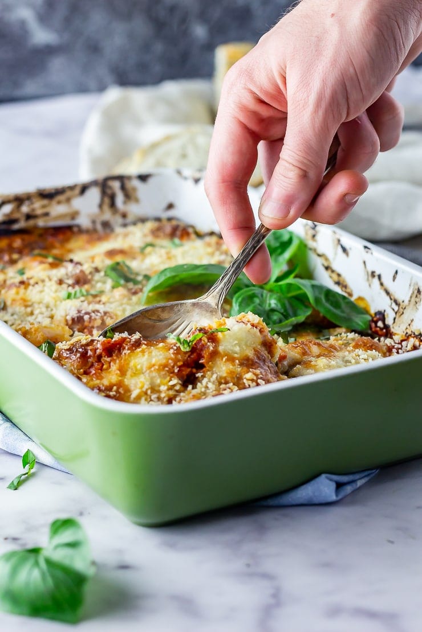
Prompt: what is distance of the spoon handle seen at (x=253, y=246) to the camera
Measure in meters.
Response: Somewhere near 0.625 meters.

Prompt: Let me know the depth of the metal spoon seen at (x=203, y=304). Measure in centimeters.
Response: Its depth is about 62.3 centimeters.

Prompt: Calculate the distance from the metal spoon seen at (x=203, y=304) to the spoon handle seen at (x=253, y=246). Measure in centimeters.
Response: About 3.9 centimeters.

